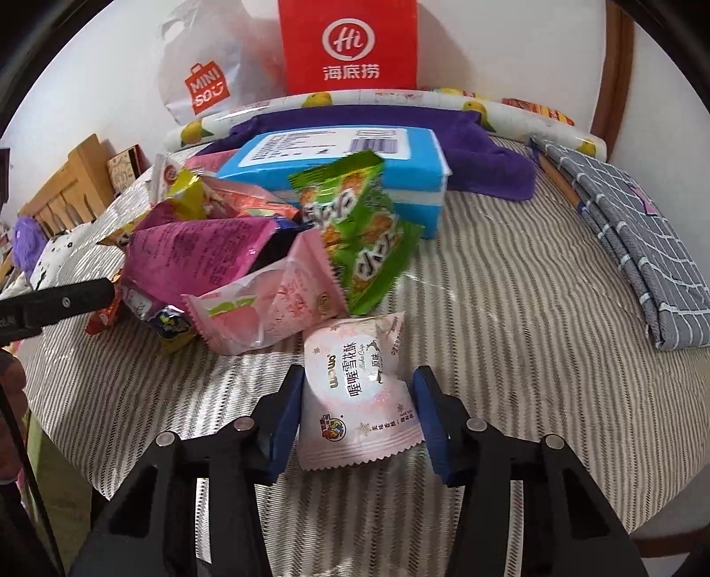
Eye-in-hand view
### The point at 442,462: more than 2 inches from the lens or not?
yes

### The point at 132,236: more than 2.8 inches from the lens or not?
yes

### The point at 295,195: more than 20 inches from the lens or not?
no

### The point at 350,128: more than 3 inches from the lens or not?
yes

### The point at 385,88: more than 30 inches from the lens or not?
no

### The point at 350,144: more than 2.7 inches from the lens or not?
yes

